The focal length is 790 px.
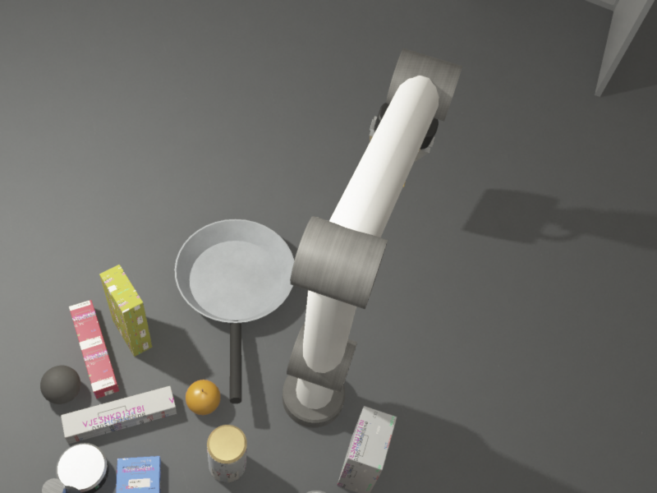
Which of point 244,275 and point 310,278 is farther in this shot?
point 244,275

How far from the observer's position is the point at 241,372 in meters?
1.44

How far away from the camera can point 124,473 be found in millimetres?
1355

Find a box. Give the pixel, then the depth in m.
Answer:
(367,450), 1.283 m

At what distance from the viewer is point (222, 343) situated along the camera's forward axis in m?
1.53

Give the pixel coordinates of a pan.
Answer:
(234, 278)

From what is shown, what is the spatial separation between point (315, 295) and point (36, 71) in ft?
3.87

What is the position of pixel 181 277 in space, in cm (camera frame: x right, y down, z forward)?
(-29.4, 6.1, 156.6)

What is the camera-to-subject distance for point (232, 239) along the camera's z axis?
5.423 ft

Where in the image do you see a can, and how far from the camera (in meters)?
[83, 467], 1.345 meters

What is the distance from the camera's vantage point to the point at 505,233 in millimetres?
1741

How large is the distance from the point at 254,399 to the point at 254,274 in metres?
0.27

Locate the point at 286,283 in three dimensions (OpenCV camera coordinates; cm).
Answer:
(-8.6, 7.4, 159.2)

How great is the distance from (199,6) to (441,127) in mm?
703

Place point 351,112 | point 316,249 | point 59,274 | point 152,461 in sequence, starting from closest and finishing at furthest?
point 316,249 → point 152,461 → point 59,274 → point 351,112

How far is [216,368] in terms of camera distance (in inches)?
59.19

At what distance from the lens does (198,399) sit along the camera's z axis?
1.41 metres

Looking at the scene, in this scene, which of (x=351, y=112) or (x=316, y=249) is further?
(x=351, y=112)

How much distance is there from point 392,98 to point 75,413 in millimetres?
780

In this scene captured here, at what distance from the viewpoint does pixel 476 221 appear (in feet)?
5.75
